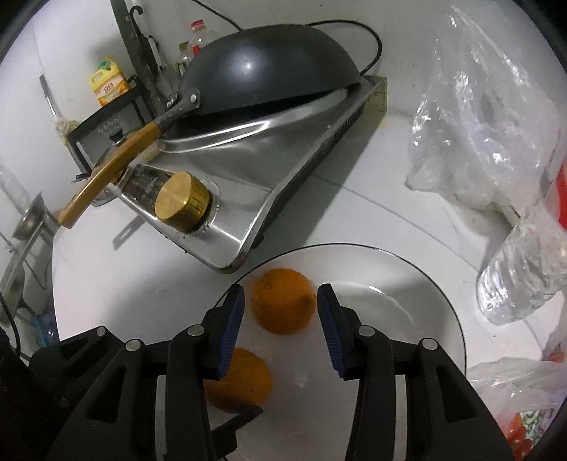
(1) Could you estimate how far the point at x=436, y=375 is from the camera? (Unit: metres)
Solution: 0.046 metres.
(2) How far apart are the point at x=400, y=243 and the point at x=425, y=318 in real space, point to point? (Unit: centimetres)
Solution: 8.1 centimetres.
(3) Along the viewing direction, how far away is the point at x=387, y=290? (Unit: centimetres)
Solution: 13.7 centimetres.
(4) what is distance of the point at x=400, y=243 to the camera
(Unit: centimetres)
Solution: 17.8 centimetres.
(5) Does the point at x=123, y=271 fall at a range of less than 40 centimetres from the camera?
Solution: Yes.
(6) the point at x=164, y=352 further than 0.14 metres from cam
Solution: No.
